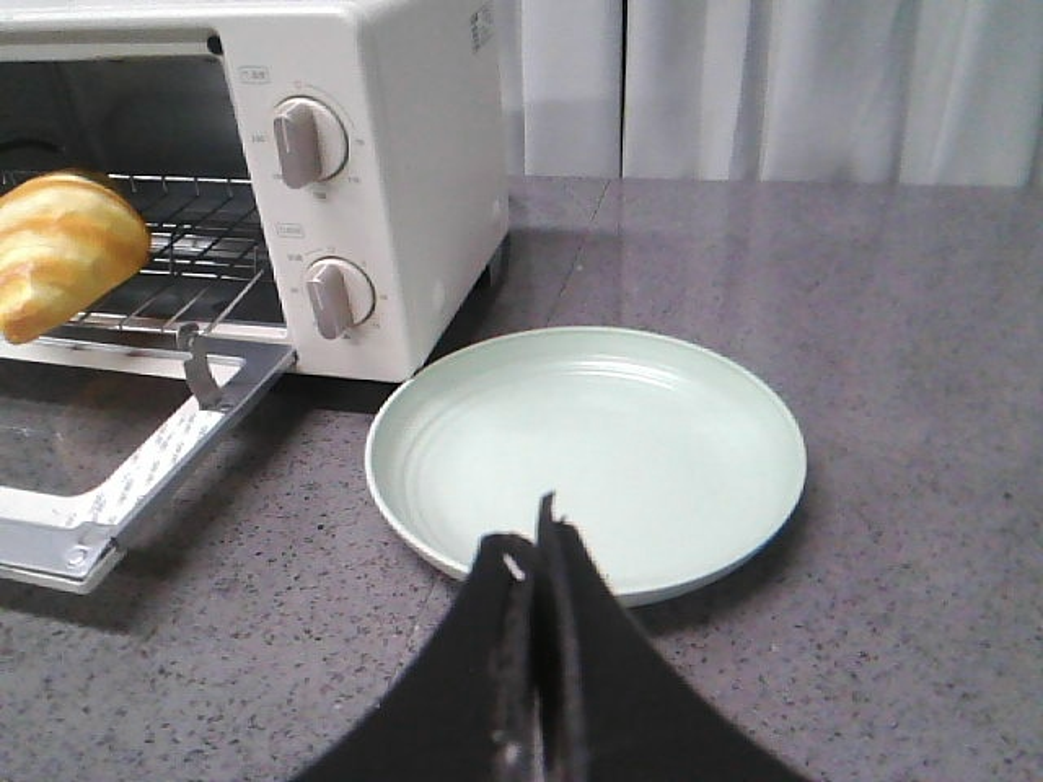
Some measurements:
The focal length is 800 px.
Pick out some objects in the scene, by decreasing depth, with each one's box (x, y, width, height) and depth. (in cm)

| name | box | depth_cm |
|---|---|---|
| white plate | [365, 327, 442, 277] | 38.0 |
| brown bread | [0, 171, 150, 173] | 37.5 |
| white toaster oven | [0, 0, 507, 591] | 35.8 |

